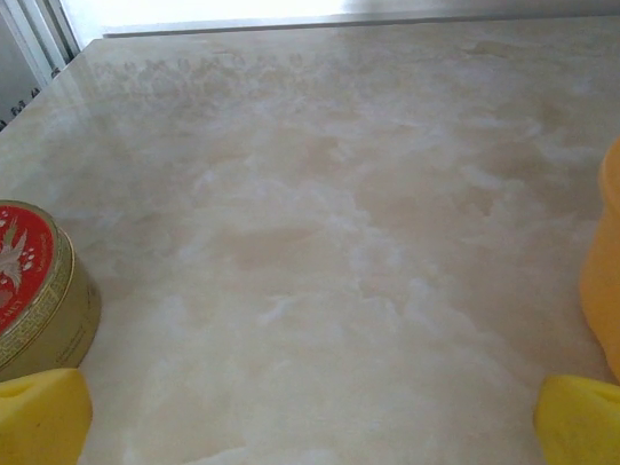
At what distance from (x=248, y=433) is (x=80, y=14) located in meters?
0.448

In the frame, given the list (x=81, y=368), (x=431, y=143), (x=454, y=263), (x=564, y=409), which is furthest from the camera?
(x=431, y=143)

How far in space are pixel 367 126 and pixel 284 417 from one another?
190 millimetres

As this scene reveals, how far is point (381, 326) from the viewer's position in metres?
0.186

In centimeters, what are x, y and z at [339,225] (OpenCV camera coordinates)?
(1.5, -0.4, 22.9)

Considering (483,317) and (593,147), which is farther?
(593,147)

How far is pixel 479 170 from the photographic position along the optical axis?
0.250 m

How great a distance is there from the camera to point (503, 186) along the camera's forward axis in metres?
0.239

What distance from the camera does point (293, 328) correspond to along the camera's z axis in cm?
18.9

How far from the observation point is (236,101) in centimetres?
32.6

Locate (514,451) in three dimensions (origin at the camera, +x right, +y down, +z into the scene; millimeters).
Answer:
(68, 73, 148)

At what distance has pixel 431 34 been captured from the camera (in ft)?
1.232

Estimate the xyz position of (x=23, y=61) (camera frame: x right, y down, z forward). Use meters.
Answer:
(-0.278, -0.166, 0.430)

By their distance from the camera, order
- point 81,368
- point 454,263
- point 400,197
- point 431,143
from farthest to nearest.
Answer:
point 431,143
point 400,197
point 454,263
point 81,368

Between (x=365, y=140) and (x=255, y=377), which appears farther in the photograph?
(x=365, y=140)

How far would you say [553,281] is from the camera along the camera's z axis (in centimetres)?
19.5

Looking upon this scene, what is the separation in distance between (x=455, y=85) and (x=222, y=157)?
171 mm

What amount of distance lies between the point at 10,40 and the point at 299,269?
15.54 inches

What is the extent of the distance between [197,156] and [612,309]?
0.751 feet

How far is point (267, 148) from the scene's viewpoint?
0.281 meters

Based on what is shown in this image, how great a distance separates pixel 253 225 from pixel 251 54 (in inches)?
8.16

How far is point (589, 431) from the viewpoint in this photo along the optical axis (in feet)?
0.255
